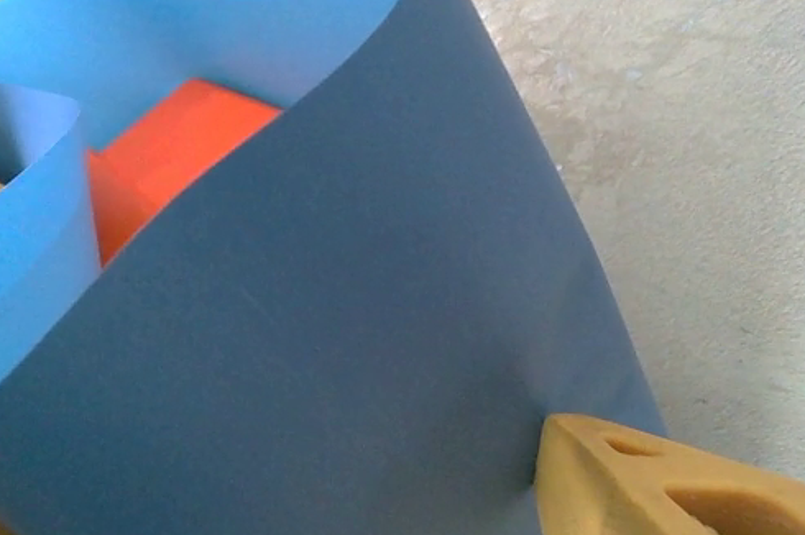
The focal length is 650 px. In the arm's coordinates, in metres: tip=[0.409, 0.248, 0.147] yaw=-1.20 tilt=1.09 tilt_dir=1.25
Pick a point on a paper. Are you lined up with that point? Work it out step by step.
Paper: pixel (286, 407)
Spot straight below the gripper: (743, 377)
Offset right in the image ≈ 0.020 m, ignoring height (the point only appears left of the landing spot because of the viewpoint)
Offset up in the image ≈ 0.009 m, ignoring height (the point only appears below the landing spot because of the viewpoint)
Image right, in the arm's axes = (cos(yaw), sin(yaw)) = (cos(-1.20), sin(-1.20)) = (0.362, -0.932)
Image up, in the arm's axes = (-sin(yaw), cos(yaw)) = (0.932, 0.362)
Move = offset right * image right + offset up * image up = 0.020 * (0.362, -0.932) + 0.009 * (0.932, 0.362) = (0.016, -0.015) m
Target = tip + move = (0.409, 0.248) + (0.016, -0.015) = (0.425, 0.233) m
Length of the move = sqrt(0.016^2 + (-0.015)^2) = 0.022 m
Lined up (within 0.02 m)? 0.022 >= 0.02, so no
